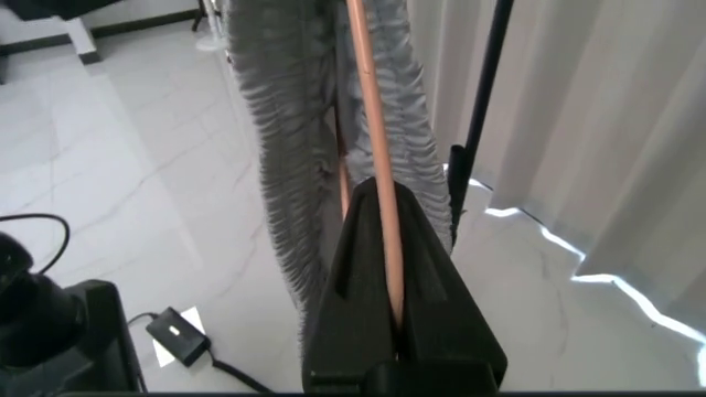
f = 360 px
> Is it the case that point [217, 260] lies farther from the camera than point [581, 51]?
yes
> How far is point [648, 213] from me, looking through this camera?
95.9 cm
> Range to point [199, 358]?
106.6 cm
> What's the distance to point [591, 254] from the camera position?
111.2 cm
